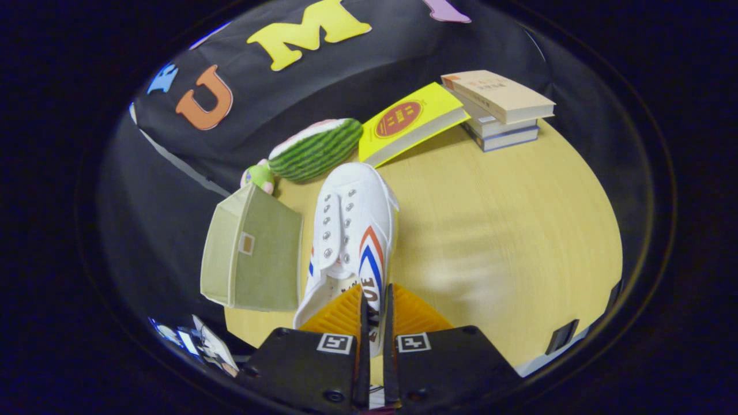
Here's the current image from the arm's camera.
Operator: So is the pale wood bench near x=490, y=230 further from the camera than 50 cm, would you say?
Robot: No
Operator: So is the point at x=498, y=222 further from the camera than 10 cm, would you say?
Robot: Yes
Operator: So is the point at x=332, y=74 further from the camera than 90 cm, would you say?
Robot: No
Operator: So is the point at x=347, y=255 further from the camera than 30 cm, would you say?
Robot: No
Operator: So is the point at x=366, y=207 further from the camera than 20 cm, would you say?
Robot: No
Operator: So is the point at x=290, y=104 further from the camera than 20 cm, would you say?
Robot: Yes
